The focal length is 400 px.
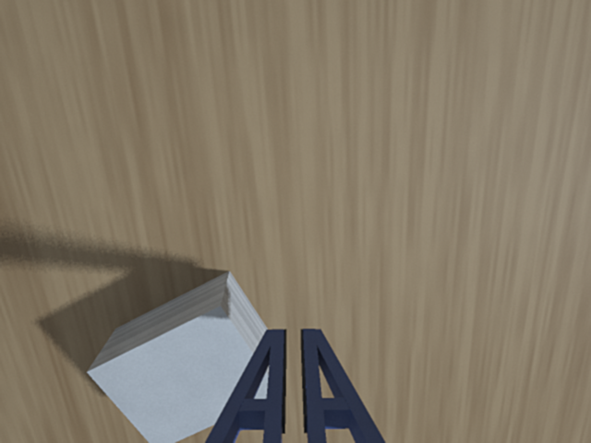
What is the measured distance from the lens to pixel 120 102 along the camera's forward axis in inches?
4.39

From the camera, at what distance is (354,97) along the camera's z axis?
11.4cm

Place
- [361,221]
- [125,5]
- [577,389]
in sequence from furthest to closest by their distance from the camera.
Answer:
[577,389], [361,221], [125,5]

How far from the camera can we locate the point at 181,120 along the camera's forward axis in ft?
0.373

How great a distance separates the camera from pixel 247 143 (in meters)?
0.117

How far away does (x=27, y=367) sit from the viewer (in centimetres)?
13.9

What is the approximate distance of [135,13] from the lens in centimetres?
10.4

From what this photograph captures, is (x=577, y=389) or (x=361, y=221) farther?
(x=577, y=389)

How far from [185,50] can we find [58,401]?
0.131m

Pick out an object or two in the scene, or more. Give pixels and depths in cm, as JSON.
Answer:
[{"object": "block", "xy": [181, 360], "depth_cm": 11.5}]

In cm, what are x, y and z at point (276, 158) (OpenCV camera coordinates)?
(-0.6, -1.9, 11.8)

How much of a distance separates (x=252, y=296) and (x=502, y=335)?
0.297ft

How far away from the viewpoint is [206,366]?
0.381 feet

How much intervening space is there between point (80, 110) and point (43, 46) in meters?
0.018

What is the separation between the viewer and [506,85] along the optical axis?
0.114 meters

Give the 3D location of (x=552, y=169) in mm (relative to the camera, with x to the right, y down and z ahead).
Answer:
(80, -16, 123)

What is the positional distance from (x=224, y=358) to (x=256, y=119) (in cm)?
7.0
